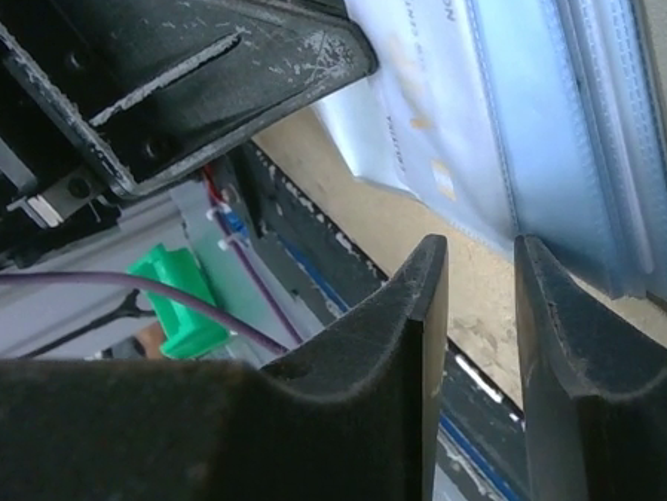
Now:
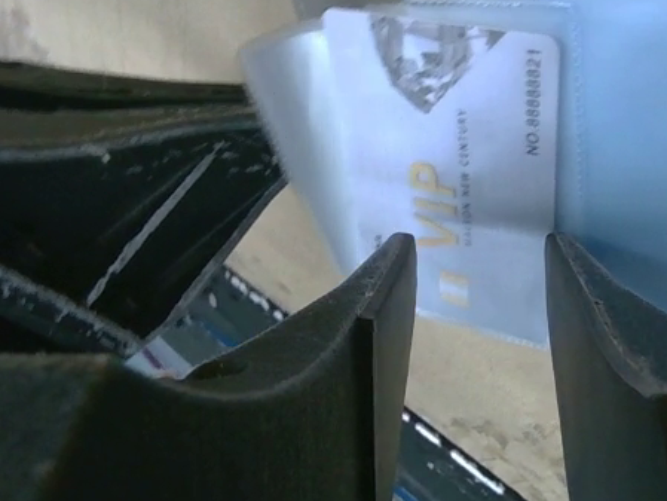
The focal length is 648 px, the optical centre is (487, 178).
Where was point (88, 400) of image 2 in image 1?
on the gripper
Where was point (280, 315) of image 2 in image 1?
[321, 218]
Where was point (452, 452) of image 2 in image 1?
[458, 357]
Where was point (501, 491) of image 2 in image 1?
[499, 399]
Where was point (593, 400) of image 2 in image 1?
on the gripper
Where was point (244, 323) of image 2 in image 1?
[301, 230]
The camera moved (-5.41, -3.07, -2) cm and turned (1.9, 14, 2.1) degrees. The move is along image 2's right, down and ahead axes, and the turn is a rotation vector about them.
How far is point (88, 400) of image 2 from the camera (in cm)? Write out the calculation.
In image 1: it moves with the camera, so can't triangulate
Estimated depth ≈ 3.3 cm
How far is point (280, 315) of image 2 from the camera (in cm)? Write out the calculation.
In image 1: (321, 218)
Lens distortion: small
Corrected for the turn = (321, 218) rotated by (-1.9, -14, -2.1) degrees = (139, 255)
Shift in x = 139 - 280 = -141 px
Pixels from centre = 139 - 487 = -348 px
Depth = (focal length * move right - pixels from centre * move ahead) / shift = (648 * (-5.41) - (-348) * (-2)) / (-141) = (-3505.68 - 696) / (-141) = -4201.68 / (-141) = 29.8 cm
